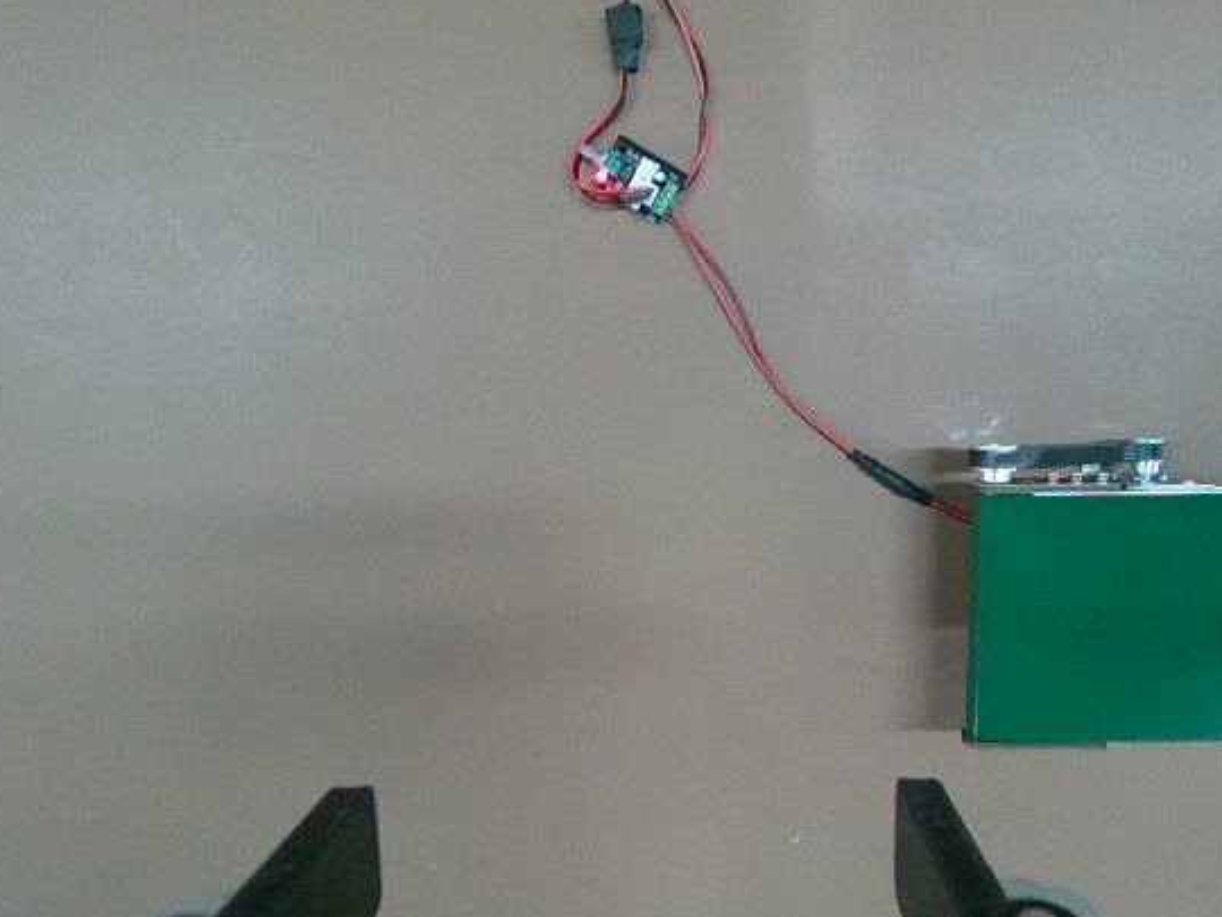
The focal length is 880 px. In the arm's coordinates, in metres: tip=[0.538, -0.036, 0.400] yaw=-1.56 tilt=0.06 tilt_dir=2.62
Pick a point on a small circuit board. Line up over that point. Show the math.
Small circuit board: at (648, 180)
Spot straight below the gripper: (702, 477)
Offset right in the image ~ -0.030 m
Offset up in the image ~ 0.184 m
Image right, in the arm's axes = (cos(yaw), sin(yaw)) = (cos(-1.56), sin(-1.56)) = (0.011, -1.000)
Image up, in the arm's axes = (-sin(yaw), cos(yaw)) = (1.000, 0.011)
Move = offset right * image right + offset up * image up = -0.030 * (0.011, -1.000) + 0.184 * (1.000, 0.011) = (0.184, 0.032) m
Goal = tip + move = (0.538, -0.036) + (0.184, 0.032) = (0.722, -0.004) m
Length of the move = sqrt(0.184**2 + 0.032**2) = 0.187 m
Lined up to begin with (within 0.02 m)? 0.187 >= 0.02, so no
